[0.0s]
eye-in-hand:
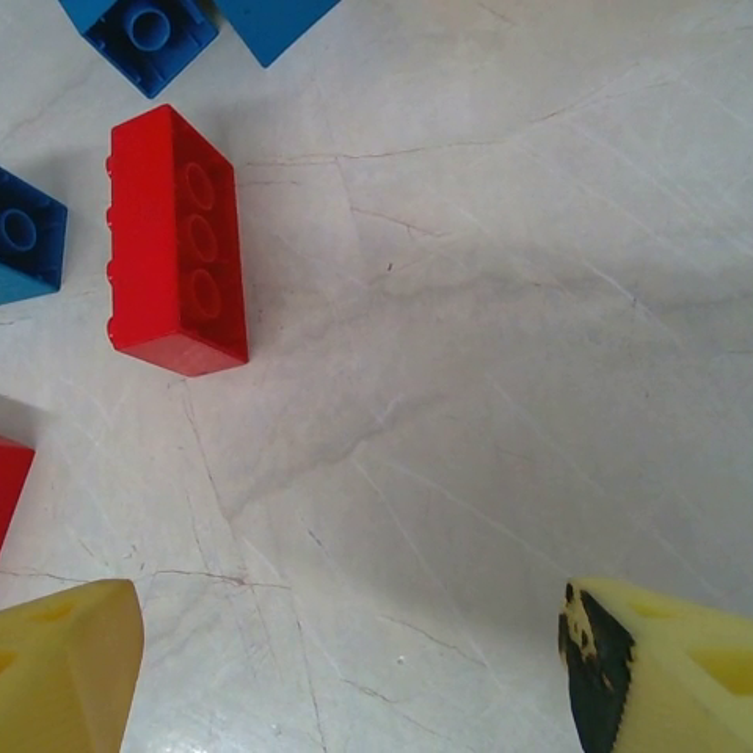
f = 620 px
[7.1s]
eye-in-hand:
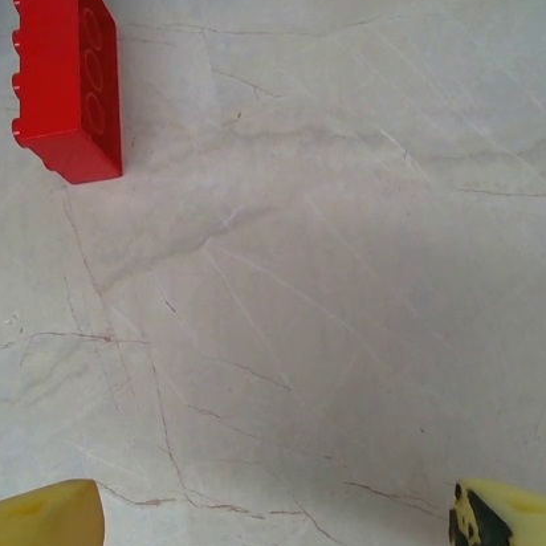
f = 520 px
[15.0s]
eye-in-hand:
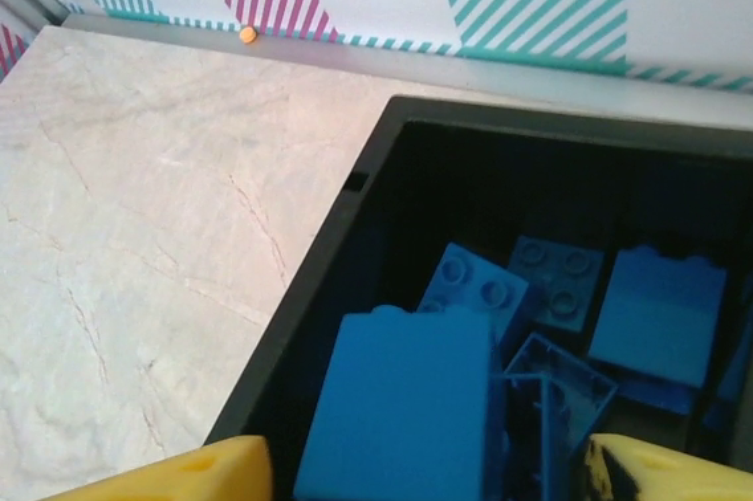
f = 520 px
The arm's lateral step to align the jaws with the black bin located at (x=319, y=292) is 1 inch left.
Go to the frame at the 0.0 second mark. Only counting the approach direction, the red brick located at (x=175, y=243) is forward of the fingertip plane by 3 inches.
